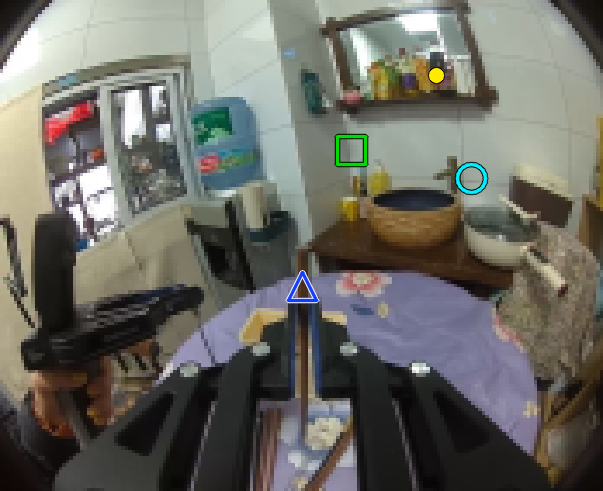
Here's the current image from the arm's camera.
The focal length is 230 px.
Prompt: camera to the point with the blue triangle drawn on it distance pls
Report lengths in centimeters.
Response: Approx. 12.5cm.

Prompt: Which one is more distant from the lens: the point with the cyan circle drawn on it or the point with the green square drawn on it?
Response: The point with the green square drawn on it.

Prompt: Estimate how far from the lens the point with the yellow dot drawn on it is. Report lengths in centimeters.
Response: Approx. 60.7cm.

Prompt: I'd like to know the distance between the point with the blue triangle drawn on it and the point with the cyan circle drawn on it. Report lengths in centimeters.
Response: Approx. 105.8cm.

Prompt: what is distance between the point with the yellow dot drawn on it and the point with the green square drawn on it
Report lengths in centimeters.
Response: Approx. 60.5cm.

